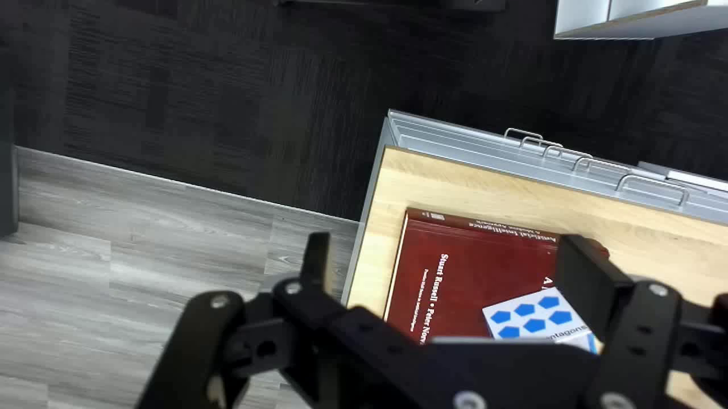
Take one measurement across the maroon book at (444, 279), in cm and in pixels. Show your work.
Real size ≈ 16.1 cm
Endpoints: (394, 271), (525, 294)
Apparent size = √((525 − 394)² + (294 − 271)²) = 133 px
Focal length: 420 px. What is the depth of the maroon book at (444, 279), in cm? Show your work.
Depth = focal length × real size ÷ apparent size = 420 × 16.1 ÷ 133 = 50.8 cm
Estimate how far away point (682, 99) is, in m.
1.313
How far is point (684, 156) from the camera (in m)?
1.368
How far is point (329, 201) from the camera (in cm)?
142.3
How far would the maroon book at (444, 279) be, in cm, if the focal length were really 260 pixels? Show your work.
Depth = focal length × real size ÷ apparent size = 260 × 16.1 ÷ 133 = 31.5 cm
